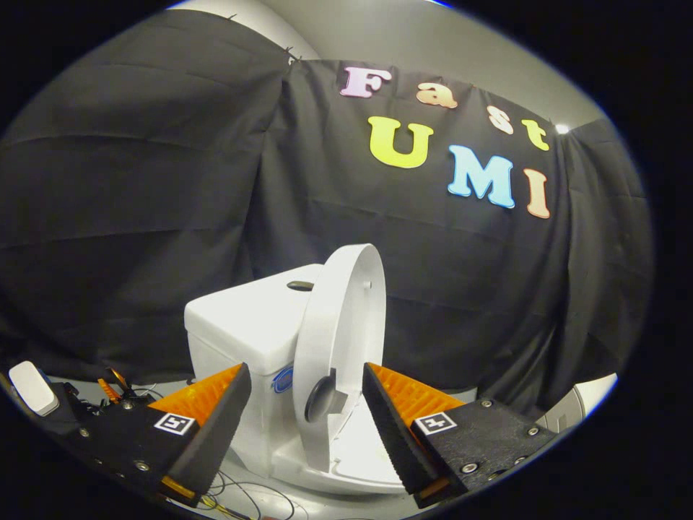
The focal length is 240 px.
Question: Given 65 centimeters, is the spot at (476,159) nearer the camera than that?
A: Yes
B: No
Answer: B: No

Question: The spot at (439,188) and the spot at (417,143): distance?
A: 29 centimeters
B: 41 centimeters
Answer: A: 29 centimeters

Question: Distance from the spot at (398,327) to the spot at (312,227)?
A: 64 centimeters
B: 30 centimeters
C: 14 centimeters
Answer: A: 64 centimeters

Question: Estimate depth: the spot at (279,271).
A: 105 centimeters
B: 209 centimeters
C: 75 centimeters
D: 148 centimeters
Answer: A: 105 centimeters

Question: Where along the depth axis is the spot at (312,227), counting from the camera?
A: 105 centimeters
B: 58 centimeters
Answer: A: 105 centimeters

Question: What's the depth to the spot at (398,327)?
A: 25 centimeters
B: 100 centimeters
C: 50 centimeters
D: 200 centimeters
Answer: B: 100 centimeters

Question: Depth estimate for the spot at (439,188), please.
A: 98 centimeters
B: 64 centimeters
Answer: A: 98 centimeters

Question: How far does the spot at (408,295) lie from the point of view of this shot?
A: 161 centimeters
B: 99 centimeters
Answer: B: 99 centimeters

